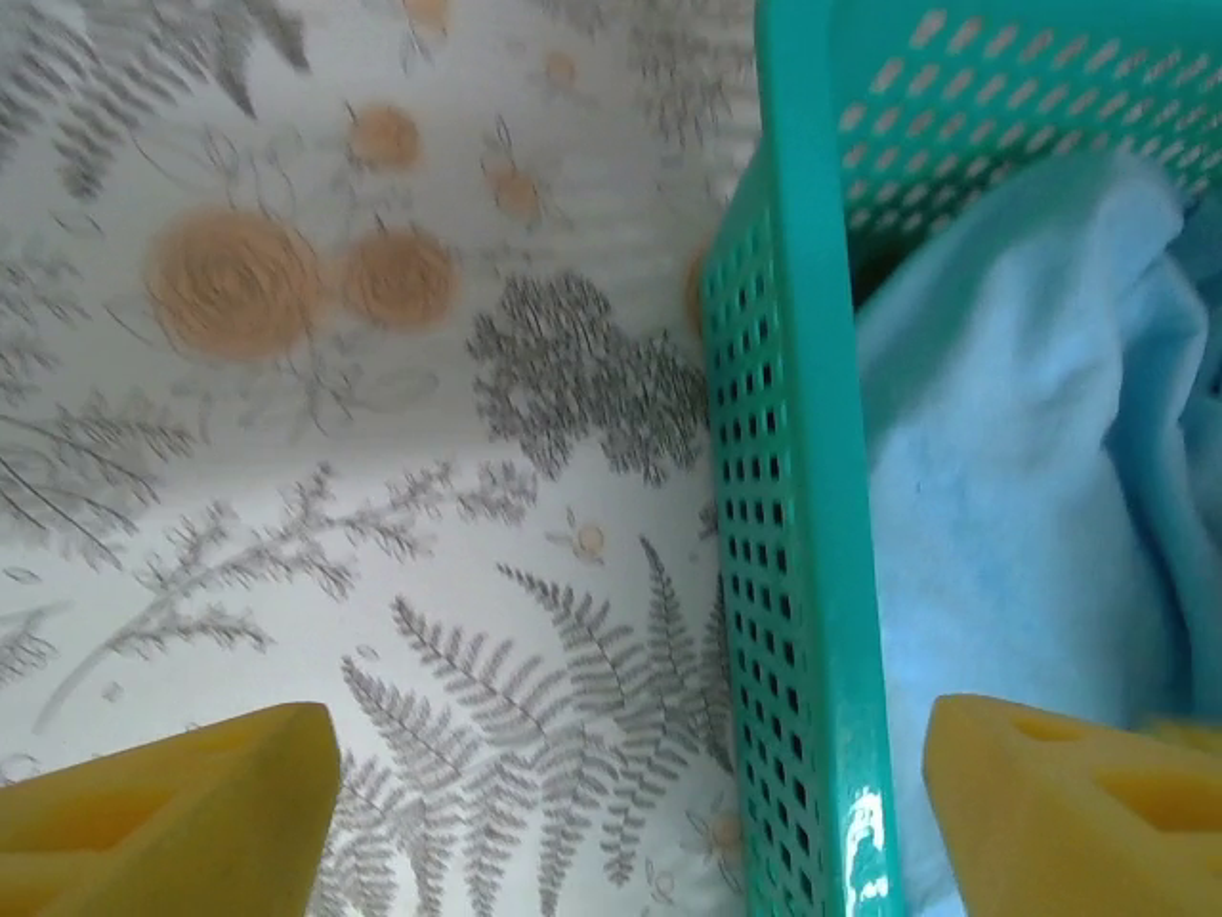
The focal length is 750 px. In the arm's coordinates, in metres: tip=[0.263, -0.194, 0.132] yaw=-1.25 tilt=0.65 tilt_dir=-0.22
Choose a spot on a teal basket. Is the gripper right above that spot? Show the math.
Teal basket: at (793, 478)
Where the gripper would land: (472, 624)
Gap right in the picture ~ 0.038 m
Gap up in the picture ~ 0.034 m
Picture right, in the arm's axes = (cos(yaw), sin(yaw)) = (cos(-1.25), sin(-1.25)) = (0.315, -0.949)
Picture up, in the arm's axes = (-sin(yaw), cos(yaw)) = (0.949, 0.315)
Move = gap right * picture right + gap up * picture up = 0.038 * (0.315, -0.949) + 0.034 * (0.949, 0.315) = (0.044, -0.025) m
Goal = tip + move = (0.263, -0.194) + (0.044, -0.025) = (0.307, -0.219) m
Distance to move = sqrt(0.044**2 + (-0.025)**2) = 0.051 m
Lined up (within 0.02 m)? 0.051 >= 0.02, so no
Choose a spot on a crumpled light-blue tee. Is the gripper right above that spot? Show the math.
Crumpled light-blue tee: at (1032, 478)
Where the gripper would land: (472, 624)
Gap right in the picture ~ 0.107 m
Gap up in the picture ~ 0.035 m
Picture right, in the arm's axes = (cos(yaw), sin(yaw)) = (cos(-1.25), sin(-1.25)) = (0.315, -0.949)
Picture up, in the arm's axes = (-sin(yaw), cos(yaw)) = (0.949, 0.315)
Move = gap right * picture right + gap up * picture up = 0.107 * (0.315, -0.949) + 0.035 * (0.949, 0.315) = (0.067, -0.091) m
Goal = tip + move = (0.263, -0.194) + (0.067, -0.091) = (0.330, -0.285) m
Distance to move = sqrt(0.067**2 + (-0.091)**2) = 0.113 m
Lined up (within 0.02 m)? 0.113 >= 0.02, so no
